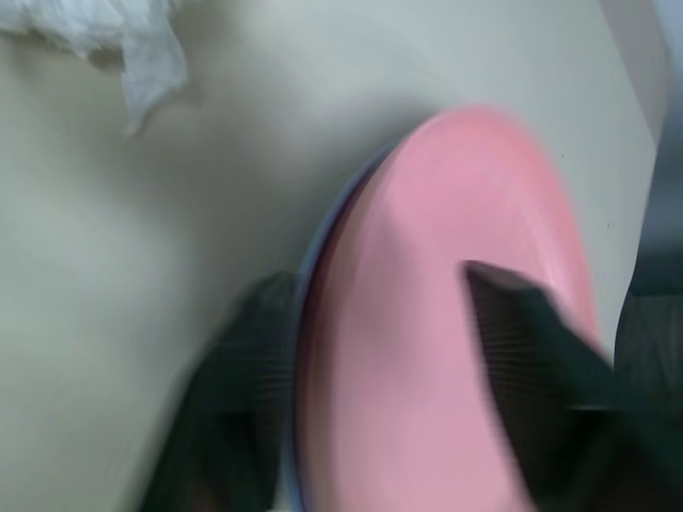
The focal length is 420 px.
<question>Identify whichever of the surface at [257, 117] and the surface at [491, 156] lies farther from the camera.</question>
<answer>the surface at [491, 156]</answer>
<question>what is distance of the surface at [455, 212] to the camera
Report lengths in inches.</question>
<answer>6.9 inches</answer>
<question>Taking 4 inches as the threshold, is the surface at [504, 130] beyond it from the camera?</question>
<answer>yes</answer>
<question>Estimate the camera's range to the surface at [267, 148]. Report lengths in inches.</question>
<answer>5.5 inches</answer>
